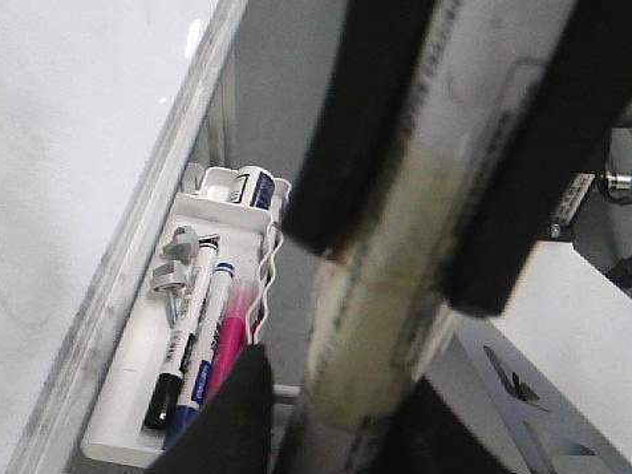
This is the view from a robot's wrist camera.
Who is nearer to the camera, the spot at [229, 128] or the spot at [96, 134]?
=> The spot at [96, 134]
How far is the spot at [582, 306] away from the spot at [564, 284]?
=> About 1.8 centimetres
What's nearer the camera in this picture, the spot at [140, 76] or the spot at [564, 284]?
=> The spot at [140, 76]
